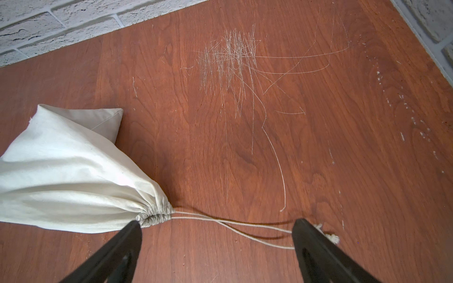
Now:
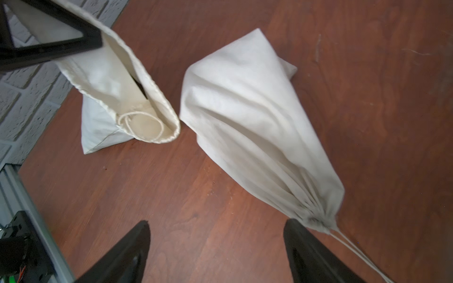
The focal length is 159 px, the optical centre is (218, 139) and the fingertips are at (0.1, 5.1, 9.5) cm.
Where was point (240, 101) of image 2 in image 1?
[50, 165]
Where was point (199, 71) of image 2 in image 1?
[10, 157]
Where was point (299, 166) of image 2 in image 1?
[127, 186]
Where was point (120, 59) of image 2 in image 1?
out of view
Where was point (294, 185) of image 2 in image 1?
[123, 203]
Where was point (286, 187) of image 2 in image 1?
[118, 208]
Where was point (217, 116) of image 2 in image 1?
[32, 189]
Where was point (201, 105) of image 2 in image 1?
[11, 188]
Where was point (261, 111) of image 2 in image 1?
[72, 163]
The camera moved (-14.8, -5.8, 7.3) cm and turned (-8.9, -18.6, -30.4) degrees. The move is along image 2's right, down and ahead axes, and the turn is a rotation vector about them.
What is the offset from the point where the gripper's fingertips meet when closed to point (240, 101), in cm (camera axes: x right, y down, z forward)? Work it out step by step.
Same point in image 1: (50, 165)
Lens distortion: small
Without the rotation = (50, 165) rotated by (8.9, 18.6, 30.4) degrees = (143, 79)
Shift in x = 143 - 240 = -97 px
Pixels from centre = 143 - 218 = -75 px
Depth = (focal length * move right - pixels from centre * move ahead) / shift = (159 * (-14.8) - (-75) * 7.3) / (-97) = (-2353.2 - (-547.5)) / (-97) = -1805.7 / (-97) = 18.6 cm
Right of the camera ~ 2.6 cm
Down from the camera ~ -4.1 cm
From the fingertips = (right, down, depth) - fingertips = (2.6, -4.1, 18.6) - (0.1, 5.1, 9.5) = (2.5, -9.2, 9.1) cm
Between the fingers? no
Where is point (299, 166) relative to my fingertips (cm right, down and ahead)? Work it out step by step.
Same point in image 1: (127, 186)
Lens distortion: small
Without the rotation = (127, 186) rotated by (8.9, 18.6, 30.4) degrees = (182, 124)
Shift in x = 182 - 299 = -117 px
Pixels from centre = 182 - 218 = -36 px
Depth = (focal length * move right - pixels from centre * move ahead) / shift = (159 * (-14.8) - (-36) * 7.3) / (-117) = (-2353.2 - (-262.8)) / (-117) = -2090.4 / (-117) = 17.9 cm
Right of the camera ~ 9.2 cm
Down from the camera ~ 2.9 cm
From the fingertips = (right, down, depth) - fingertips = (9.2, 2.9, 17.9) - (0.1, 5.1, 9.5) = (9.1, -2.2, 8.4) cm
Between the fingers? no
